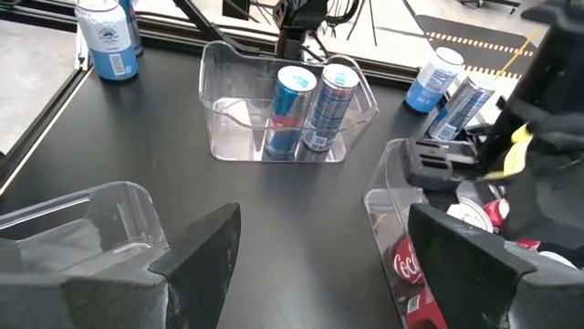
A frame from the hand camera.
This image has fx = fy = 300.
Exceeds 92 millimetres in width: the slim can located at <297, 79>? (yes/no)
no
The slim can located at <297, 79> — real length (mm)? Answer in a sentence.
Based on the photo, the length of the slim can located at <297, 79> is estimated at 138 millimetres.
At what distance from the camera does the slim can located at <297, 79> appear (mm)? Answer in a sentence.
The distance from the camera to the slim can located at <297, 79> is 391 millimetres.
